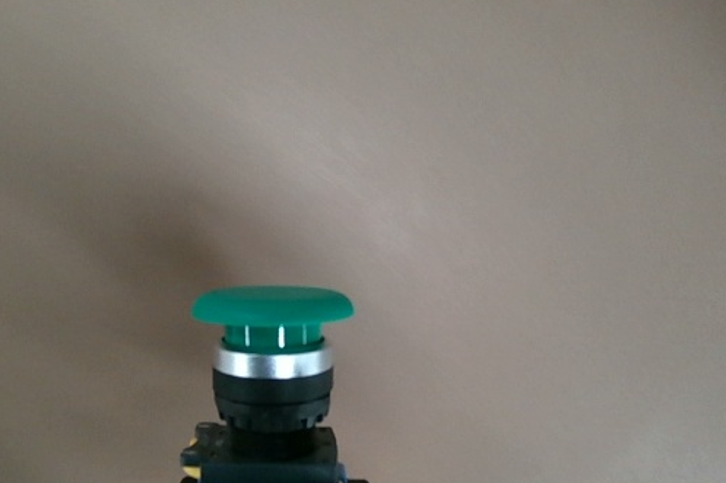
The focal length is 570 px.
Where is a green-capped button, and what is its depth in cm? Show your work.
Location: (265, 318)
Edges: (200, 319), (338, 319)
Size in pixels = 338 − 200 = 138 px
Real size ≈ 3.2 cm
Distance = focal length × real size ÷ size in pixels = 570 × 3.2 ÷ 138 = 13.2 cm
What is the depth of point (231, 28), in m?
0.273
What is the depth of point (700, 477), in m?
0.355
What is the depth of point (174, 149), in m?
0.283
